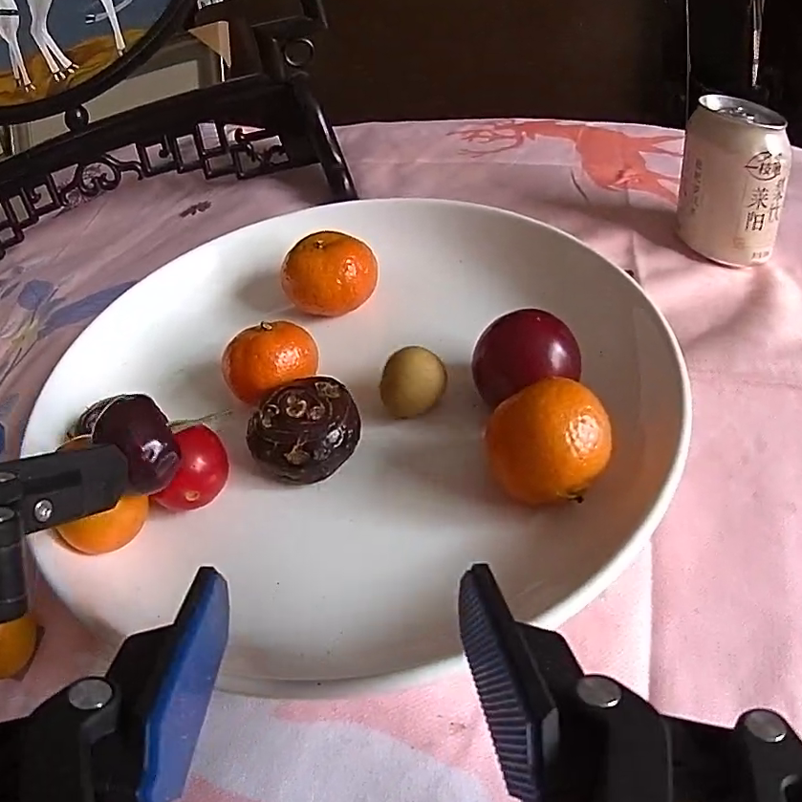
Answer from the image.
Could a parallel gripper set to 8 centimeters close around the dark patterned fruit at pixel (305, 426)? Yep.
Which is farther out, the dark patterned fruit at pixel (305, 426) or the orange fruit at pixel (549, 435)? The dark patterned fruit.
please estimate depth for the red tomato at pixel (199, 478) Approx. 19.4 centimeters.
